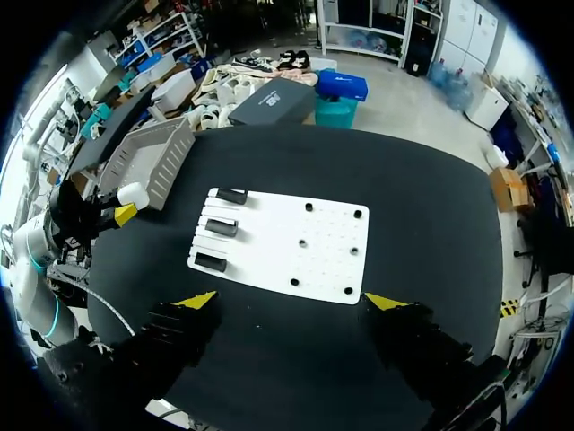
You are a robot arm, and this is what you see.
To fit around the board at (x=296, y=224), the fingers should spread 6.2 in.
As for the basket at (x=149, y=158) and the board at (x=296, y=224), the farther away is the basket.
